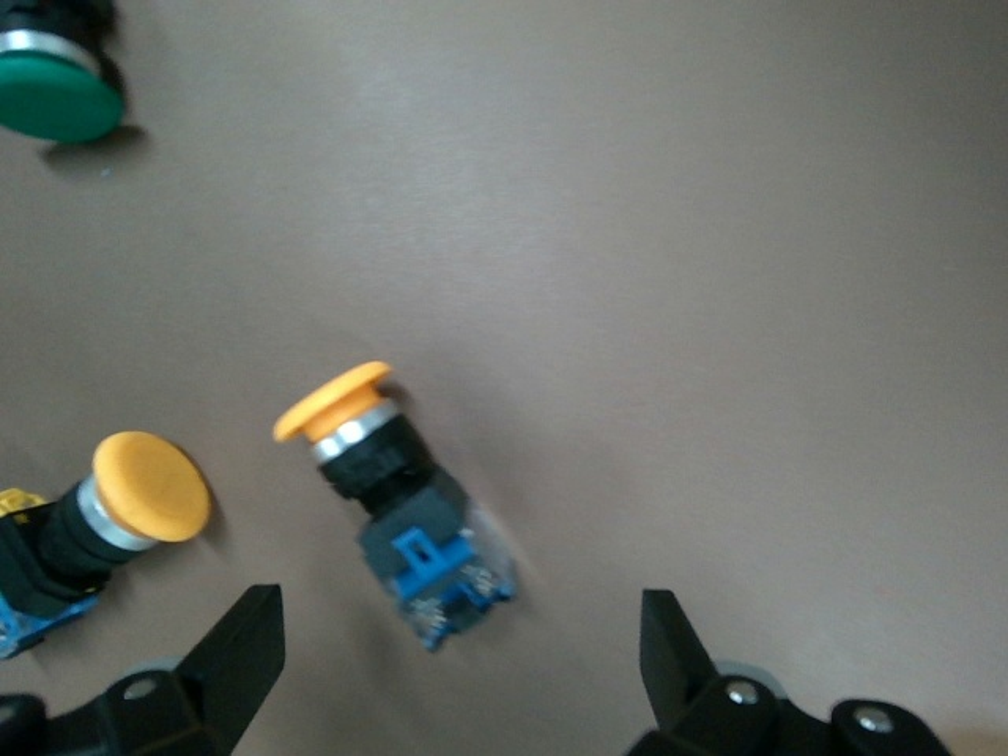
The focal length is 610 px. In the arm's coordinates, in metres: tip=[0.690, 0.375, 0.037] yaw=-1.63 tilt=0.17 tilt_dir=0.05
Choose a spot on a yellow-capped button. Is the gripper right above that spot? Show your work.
Yellow-capped button: at (403, 503)
Going straight down, the gripper lands at: (468, 600)
Gap right in the picture ≈ -0.018 m
Gap up in the picture ≈ 0.026 m
Picture right, in the arm's axes = (cos(yaw), sin(yaw)) = (cos(-1.63), sin(-1.63)) = (-0.059, -0.998)
Picture up, in the arm's axes = (-sin(yaw), cos(yaw)) = (0.998, -0.059)
Move = gap right × picture right + gap up × picture up = -0.018 × (-0.059, -0.998) + 0.026 × (0.998, -0.059) = (0.027, 0.016) m
Target = tip + move = (0.690, 0.375) + (0.027, 0.016) = (0.717, 0.391) m
Distance to move = √(0.027² + 0.016²) = 0.031 m
Lined up (within 0.02 m)? 0.031 ≥ 0.02, so no
